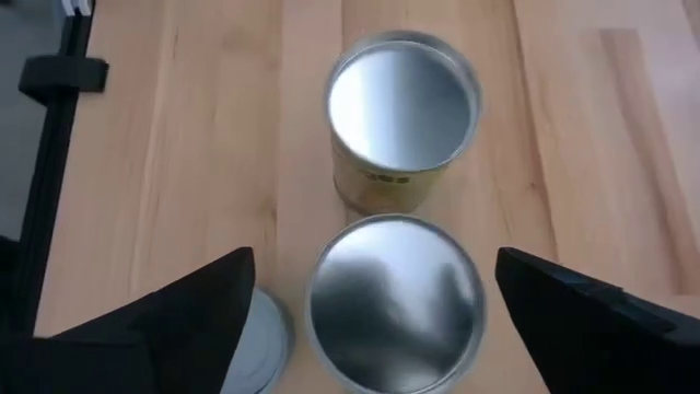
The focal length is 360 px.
The wider silvery-topped can at (x=405, y=89) lies ahead of the gripper tips, along the gripper axis, by 6.4 cm.
Horizontally, the wider silvery-topped can at (x=405, y=89) is offset from the gripper to the right.
